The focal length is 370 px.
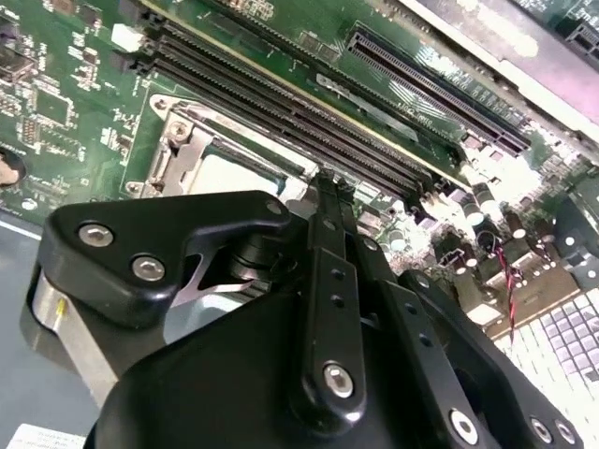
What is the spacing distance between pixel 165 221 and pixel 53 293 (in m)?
0.026

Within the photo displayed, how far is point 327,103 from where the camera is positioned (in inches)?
5.02

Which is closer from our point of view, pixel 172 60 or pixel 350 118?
pixel 350 118

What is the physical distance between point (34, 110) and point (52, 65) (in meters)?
0.029

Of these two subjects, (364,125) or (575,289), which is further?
(575,289)

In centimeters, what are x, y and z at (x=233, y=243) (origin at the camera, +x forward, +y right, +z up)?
(10.5, -1.8, -0.6)

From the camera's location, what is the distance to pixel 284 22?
0.141 m

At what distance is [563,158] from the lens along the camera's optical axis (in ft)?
0.557

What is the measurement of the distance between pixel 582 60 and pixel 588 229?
12.8 cm

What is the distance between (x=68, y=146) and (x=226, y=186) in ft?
0.275

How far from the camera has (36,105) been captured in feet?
0.567

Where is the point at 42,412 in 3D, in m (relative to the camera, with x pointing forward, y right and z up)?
(0.173, -0.120, -0.090)

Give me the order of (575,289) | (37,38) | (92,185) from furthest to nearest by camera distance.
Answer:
(92,185)
(575,289)
(37,38)

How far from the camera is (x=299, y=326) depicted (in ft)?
0.247

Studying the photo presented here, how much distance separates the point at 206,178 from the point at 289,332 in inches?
4.84

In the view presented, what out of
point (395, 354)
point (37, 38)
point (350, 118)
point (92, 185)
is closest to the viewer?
point (395, 354)

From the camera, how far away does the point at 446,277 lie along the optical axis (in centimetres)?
22.8

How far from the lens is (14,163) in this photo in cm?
19.2

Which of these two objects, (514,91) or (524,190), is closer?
(514,91)

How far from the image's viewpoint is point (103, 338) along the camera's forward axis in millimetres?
66

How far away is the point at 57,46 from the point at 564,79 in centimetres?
18.0

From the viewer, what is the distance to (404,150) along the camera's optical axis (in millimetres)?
136

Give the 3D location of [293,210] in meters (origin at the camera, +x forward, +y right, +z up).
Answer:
(0.125, -0.001, 0.004)
